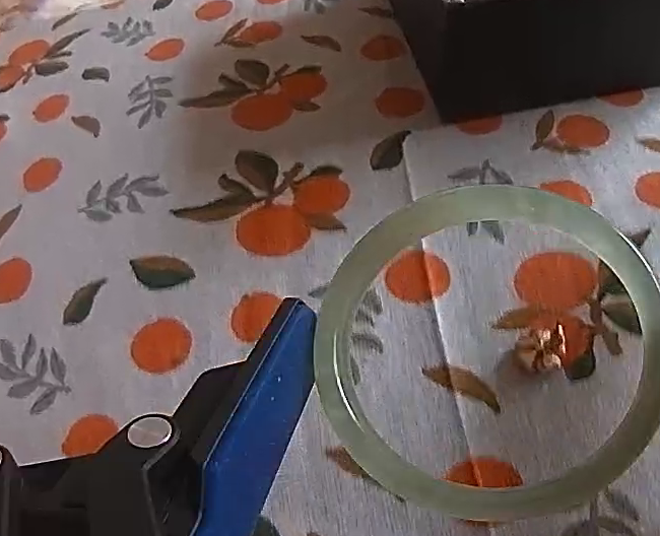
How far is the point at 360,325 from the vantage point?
7.70 inches

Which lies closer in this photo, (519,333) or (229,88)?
(519,333)

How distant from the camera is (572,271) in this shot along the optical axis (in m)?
0.20

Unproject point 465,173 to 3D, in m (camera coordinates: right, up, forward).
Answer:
(0.051, 0.035, 0.228)

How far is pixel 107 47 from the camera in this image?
12.47 inches

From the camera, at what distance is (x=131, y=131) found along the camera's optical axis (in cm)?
26.9

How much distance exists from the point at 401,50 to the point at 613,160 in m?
0.12

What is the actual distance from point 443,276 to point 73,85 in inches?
8.62

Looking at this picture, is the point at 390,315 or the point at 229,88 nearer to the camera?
the point at 390,315

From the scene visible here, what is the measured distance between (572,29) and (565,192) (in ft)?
0.21

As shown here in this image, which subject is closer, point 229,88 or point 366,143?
point 366,143

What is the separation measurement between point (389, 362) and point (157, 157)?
5.29 inches

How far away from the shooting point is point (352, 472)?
168mm

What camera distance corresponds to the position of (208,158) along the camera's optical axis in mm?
251

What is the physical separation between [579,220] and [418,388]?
0.245 feet

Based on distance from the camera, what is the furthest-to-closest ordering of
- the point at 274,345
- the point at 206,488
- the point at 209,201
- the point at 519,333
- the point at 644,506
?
1. the point at 209,201
2. the point at 519,333
3. the point at 644,506
4. the point at 274,345
5. the point at 206,488

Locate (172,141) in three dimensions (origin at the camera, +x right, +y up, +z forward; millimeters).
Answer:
(-69, 51, 260)

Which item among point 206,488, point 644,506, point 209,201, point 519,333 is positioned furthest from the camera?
point 209,201

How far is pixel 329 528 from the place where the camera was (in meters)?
0.16

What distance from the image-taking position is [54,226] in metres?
0.24

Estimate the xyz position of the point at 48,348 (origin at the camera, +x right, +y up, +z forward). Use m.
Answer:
(-0.100, -0.032, 0.204)

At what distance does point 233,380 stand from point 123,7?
317 millimetres

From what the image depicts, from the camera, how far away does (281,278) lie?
8.30 inches
